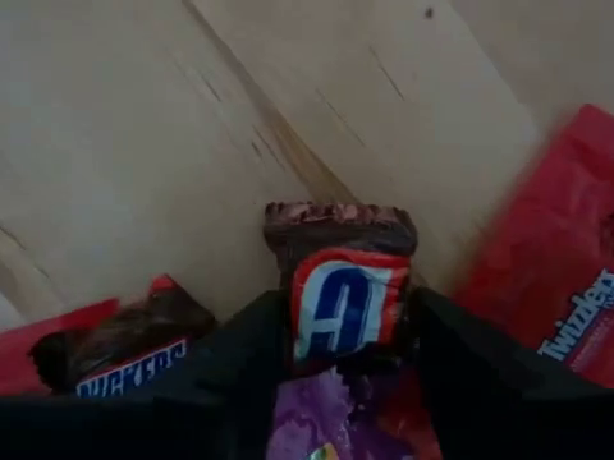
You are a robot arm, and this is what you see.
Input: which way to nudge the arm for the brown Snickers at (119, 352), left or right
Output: The side of the gripper that the brown Snickers at (119, 352) is on is the left.
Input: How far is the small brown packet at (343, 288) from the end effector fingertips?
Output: The separation between the fingertips and the small brown packet at (343, 288) measures 0.7 inches.
